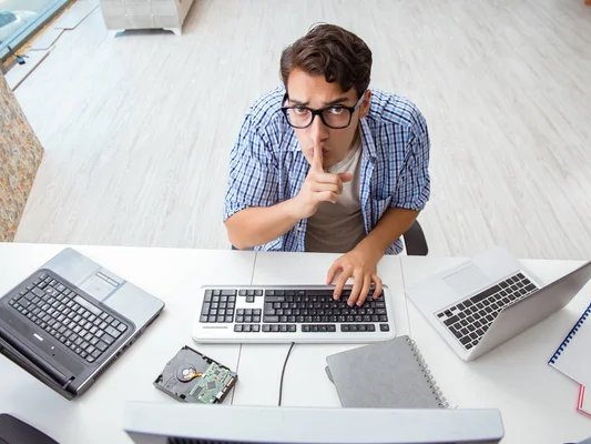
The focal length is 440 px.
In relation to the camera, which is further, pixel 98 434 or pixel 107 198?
pixel 107 198

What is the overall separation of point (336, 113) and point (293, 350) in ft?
1.79

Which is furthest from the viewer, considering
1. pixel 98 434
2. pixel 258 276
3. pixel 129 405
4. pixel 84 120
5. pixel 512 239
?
pixel 84 120

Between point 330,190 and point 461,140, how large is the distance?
2.12 meters

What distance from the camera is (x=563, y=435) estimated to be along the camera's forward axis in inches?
33.3

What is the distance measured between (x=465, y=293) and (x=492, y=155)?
75.8 inches

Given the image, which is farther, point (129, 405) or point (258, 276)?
point (258, 276)

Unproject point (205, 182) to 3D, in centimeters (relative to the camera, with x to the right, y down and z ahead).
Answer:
(-52, -23, 256)

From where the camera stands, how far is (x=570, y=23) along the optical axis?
4.00m

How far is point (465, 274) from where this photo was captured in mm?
1117

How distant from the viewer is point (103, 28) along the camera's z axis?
4.03m

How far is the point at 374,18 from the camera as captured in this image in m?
4.15

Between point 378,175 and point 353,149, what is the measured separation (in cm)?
11

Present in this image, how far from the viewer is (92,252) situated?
119 cm

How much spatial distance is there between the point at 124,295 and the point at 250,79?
8.68ft

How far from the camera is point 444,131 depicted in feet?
9.51

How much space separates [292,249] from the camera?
55.6 inches

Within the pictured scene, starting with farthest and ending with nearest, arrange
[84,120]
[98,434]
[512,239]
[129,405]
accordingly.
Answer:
[84,120] > [512,239] > [98,434] > [129,405]

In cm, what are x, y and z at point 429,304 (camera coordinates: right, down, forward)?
(33, 20, 106)

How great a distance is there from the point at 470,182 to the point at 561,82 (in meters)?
1.49

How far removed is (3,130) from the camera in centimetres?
241

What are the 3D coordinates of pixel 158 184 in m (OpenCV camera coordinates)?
(-0.80, -0.22, 2.57)
